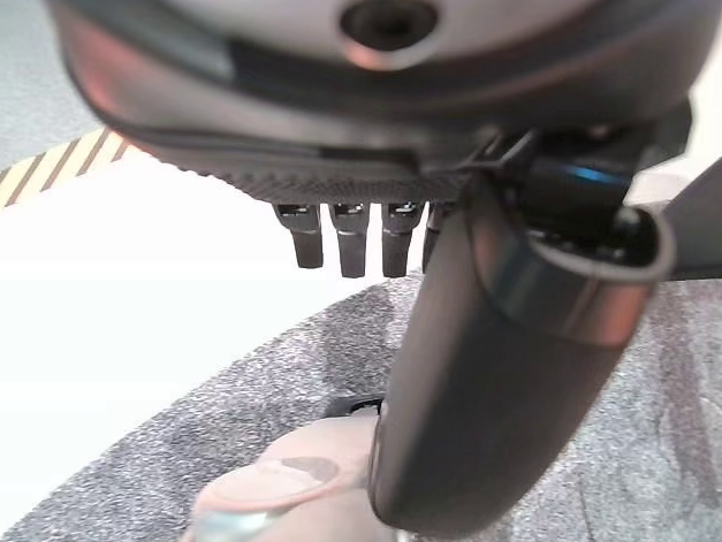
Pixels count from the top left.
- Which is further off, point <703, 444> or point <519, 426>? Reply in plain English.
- Measured from the camera, the farther of point <703, 444> and point <519, 426> is point <703, 444>.
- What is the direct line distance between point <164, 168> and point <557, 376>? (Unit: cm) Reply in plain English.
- The 3D distance between point <164, 168> and point <557, 376> comes to 68.0 centimeters.
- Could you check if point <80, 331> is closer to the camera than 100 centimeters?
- yep
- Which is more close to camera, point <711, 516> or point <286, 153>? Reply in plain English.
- For point <711, 516> versus point <286, 153>, closer to the camera is point <286, 153>.
